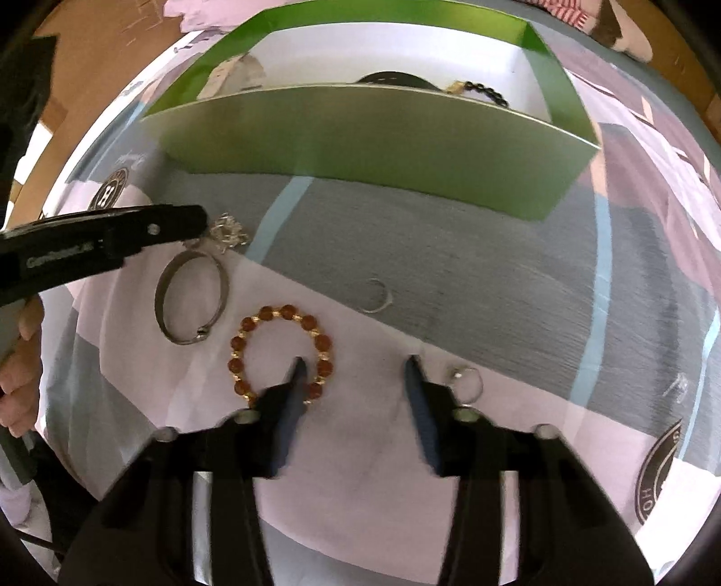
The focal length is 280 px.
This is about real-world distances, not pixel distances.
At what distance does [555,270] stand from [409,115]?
4.61 inches

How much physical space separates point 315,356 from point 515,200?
138mm

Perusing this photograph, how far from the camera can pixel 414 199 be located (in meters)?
0.154

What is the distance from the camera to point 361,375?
13.1 cm

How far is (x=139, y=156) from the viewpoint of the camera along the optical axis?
0.218 m

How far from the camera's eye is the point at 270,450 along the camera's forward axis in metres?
0.063

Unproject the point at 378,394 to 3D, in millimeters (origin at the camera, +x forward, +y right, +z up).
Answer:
(127, 11, -48)

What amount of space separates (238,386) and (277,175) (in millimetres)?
136

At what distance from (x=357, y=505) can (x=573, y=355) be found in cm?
14.1

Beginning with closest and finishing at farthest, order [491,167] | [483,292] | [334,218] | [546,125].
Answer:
[546,125] < [491,167] < [483,292] < [334,218]

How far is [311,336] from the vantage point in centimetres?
13.9

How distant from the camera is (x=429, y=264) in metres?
0.142

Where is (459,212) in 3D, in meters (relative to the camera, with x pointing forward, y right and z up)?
(0.149, 0.060, 0.047)

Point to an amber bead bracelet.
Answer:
(282, 355)

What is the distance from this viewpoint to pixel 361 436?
0.122 metres

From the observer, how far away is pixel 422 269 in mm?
142

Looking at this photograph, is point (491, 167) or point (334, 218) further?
point (334, 218)
